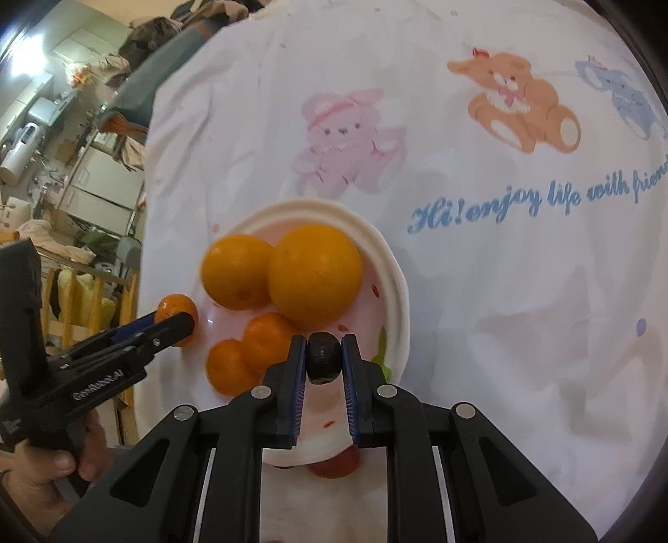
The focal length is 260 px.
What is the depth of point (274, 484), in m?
0.157
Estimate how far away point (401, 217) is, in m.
0.162
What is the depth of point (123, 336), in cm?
16.1
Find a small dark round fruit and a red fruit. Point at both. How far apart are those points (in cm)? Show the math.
Small dark round fruit: at (321, 363), depth ≈ 10.6 cm
Red fruit: at (337, 464), depth ≈ 12.9 cm
Offset across the image ≈ 7.9 cm
Depth offset = 12.9 - 10.6 = 2.3 cm
Total distance = √(offset across the image² + depth offset²) = √(7.9² + 2.3²) = 8.2 cm
